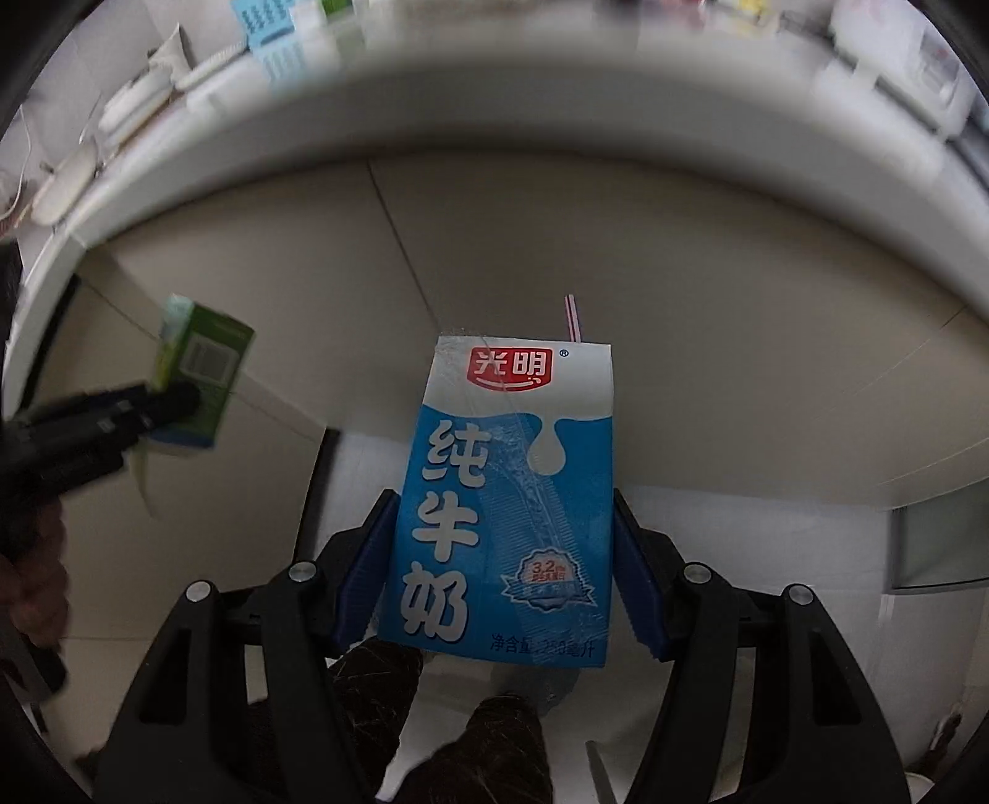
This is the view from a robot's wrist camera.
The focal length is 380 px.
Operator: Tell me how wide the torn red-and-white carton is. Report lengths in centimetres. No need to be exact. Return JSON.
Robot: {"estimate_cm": null}
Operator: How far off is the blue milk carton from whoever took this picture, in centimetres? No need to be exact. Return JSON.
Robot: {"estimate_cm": 10}
